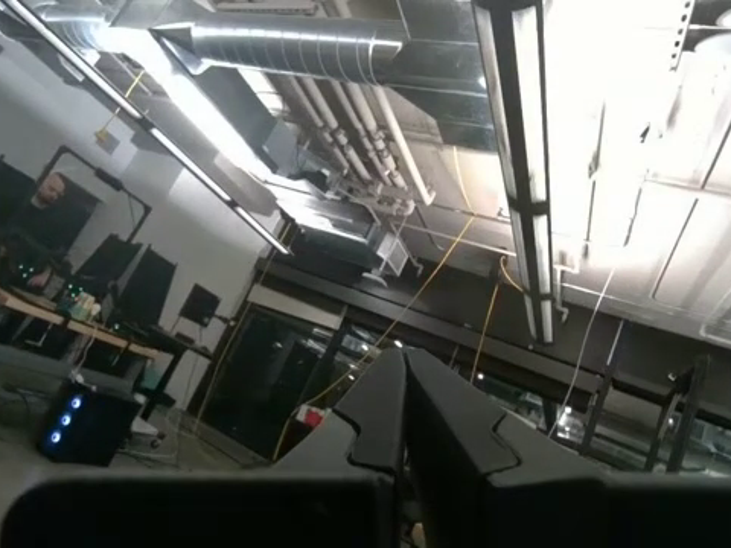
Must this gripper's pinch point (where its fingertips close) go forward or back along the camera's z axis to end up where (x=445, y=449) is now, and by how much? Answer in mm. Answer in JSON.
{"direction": "back", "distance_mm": 35}

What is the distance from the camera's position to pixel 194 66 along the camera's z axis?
10.976 feet

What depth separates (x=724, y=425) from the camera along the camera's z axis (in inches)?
146.73

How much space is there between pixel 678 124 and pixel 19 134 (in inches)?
183.96

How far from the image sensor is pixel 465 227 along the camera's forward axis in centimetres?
448.3

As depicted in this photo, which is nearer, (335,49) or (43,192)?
(335,49)

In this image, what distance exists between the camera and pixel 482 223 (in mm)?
4328

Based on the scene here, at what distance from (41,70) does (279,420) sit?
3.741m

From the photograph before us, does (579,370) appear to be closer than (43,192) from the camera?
No

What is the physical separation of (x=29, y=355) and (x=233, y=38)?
234.3 centimetres

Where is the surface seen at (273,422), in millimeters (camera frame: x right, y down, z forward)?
(-914, 1474, 4881)

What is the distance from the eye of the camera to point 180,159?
14.691 feet

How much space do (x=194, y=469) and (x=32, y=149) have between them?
292.2 cm

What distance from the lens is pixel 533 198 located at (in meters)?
2.660

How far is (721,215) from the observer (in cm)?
298.0

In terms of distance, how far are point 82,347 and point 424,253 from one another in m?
3.229

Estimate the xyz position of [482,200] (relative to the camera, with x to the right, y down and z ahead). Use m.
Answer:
(0.950, -0.602, 4.026)

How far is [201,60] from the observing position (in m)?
3.155

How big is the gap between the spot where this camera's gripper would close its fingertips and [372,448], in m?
0.047

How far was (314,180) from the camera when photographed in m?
4.292

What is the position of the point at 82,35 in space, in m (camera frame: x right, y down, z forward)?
(-2.037, -1.719, 3.542)

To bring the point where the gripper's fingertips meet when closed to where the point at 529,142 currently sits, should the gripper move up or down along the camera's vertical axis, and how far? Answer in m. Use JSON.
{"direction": "up", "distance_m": 0.629}

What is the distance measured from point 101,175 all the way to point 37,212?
594 millimetres

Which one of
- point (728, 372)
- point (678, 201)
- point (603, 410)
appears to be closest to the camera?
point (678, 201)

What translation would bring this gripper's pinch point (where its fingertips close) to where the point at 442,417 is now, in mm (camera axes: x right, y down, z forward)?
(1, 2, -34)

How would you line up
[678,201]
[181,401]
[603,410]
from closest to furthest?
[678,201]
[603,410]
[181,401]
